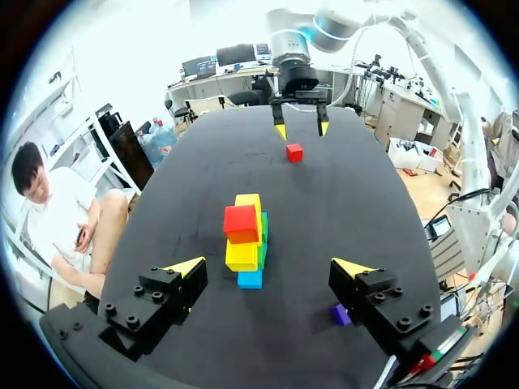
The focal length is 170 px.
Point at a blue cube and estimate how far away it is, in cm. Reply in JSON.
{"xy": [249, 279], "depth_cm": 20.5}
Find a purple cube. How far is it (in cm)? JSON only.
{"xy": [337, 311], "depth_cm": 16.9}
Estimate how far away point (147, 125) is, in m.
1.735
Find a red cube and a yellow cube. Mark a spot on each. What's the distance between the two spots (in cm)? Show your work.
Red cube: at (240, 226), depth ≈ 15.8 cm
Yellow cube: at (240, 255), depth ≈ 16.7 cm
Gap across the image ≈ 3.3 cm
Depth gap = 16.7 − 15.8 = 0.9 cm
Straight-line distance = √(gap across the image² + depth gap²) = √(3.3² + 0.9²) = 3.4 cm
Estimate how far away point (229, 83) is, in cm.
245.1
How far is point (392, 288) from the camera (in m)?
0.056
